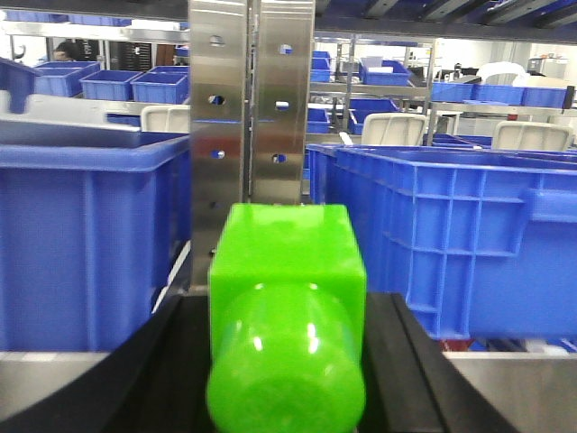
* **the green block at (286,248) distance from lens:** 9.3 cm
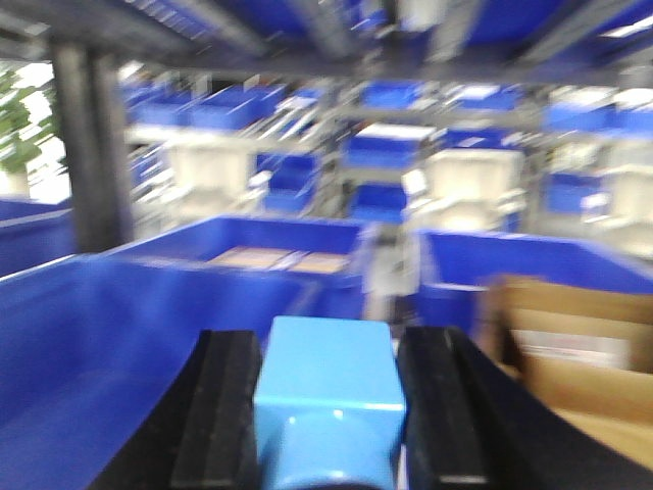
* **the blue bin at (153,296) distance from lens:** 62.6 cm
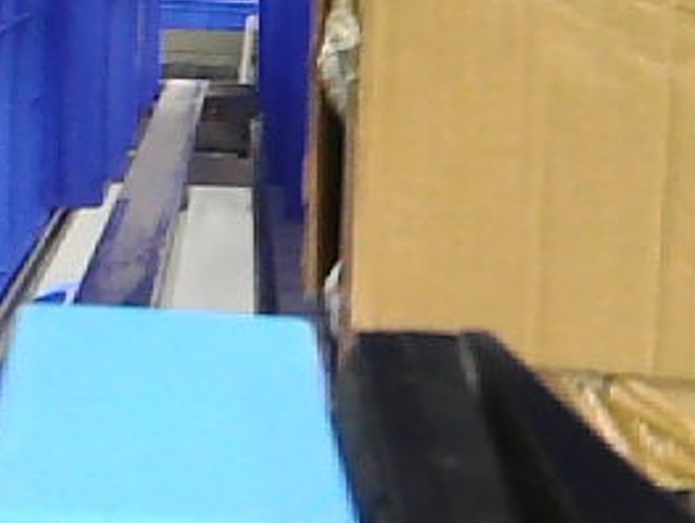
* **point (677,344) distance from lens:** 46.2 cm
